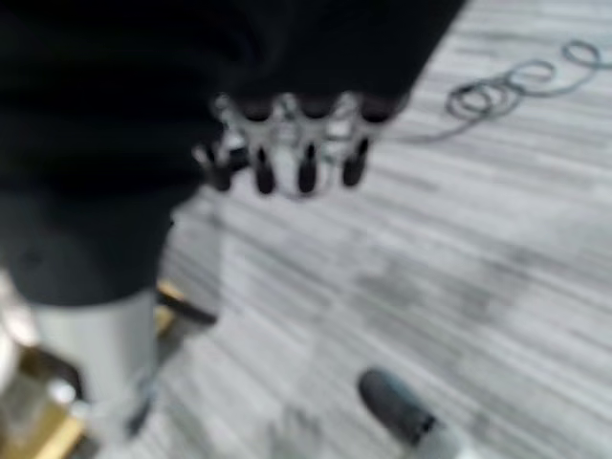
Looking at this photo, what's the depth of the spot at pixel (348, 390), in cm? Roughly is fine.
About 54 centimeters
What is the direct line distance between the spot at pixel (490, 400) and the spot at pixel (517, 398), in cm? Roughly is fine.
About 4 centimeters
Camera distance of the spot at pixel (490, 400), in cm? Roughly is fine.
About 47 centimeters
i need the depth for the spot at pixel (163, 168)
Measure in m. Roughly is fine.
About 0.13 meters
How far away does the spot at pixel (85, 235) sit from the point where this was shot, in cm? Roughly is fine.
About 13 centimeters
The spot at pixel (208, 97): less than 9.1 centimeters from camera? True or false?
False
